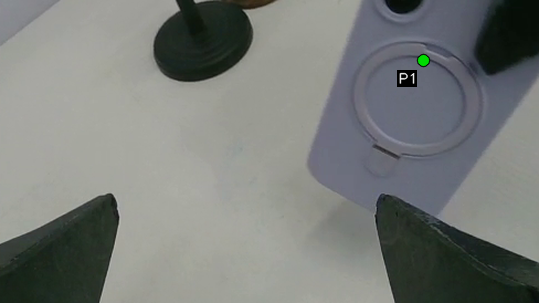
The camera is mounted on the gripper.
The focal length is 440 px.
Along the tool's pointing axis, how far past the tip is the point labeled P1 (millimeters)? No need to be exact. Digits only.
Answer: 67
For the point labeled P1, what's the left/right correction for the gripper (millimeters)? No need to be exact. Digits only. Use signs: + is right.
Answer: 75
